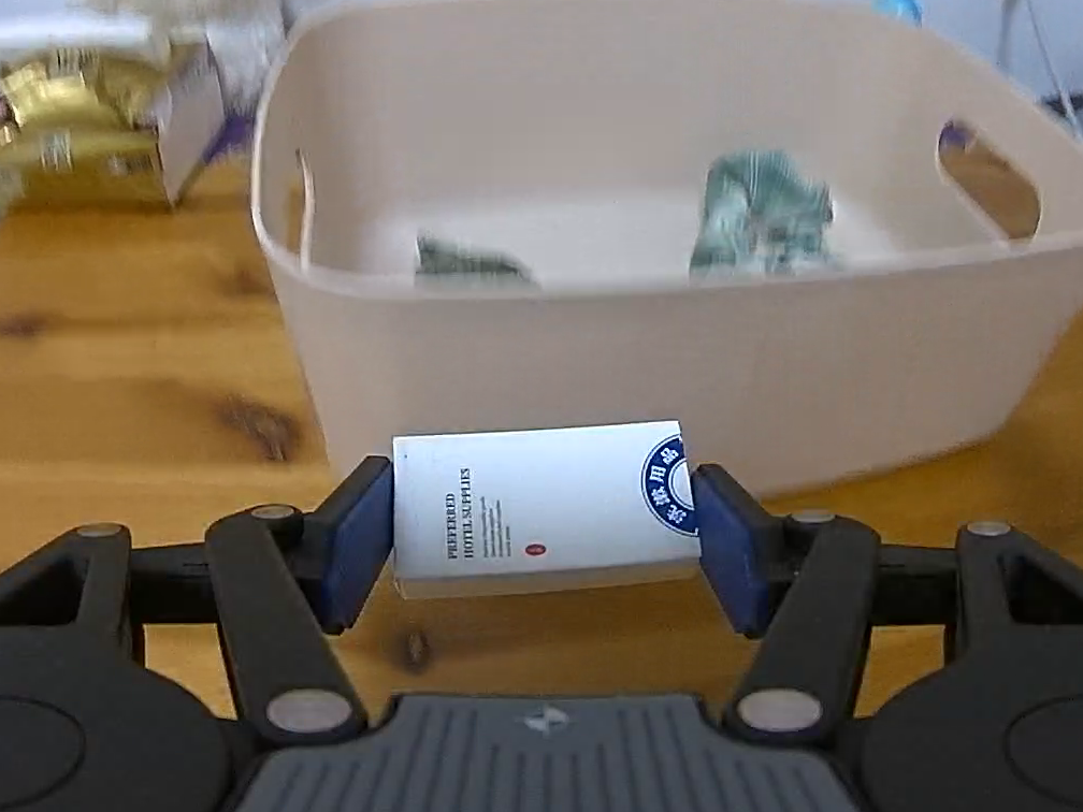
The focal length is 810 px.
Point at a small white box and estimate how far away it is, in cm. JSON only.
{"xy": [539, 497], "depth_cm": 13.8}
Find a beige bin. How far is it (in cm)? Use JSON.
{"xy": [653, 357], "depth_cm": 19.0}
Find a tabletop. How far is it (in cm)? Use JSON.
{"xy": [96, 357], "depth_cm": 30.6}
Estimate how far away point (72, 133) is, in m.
0.367
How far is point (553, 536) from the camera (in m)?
0.135
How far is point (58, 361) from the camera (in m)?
0.302
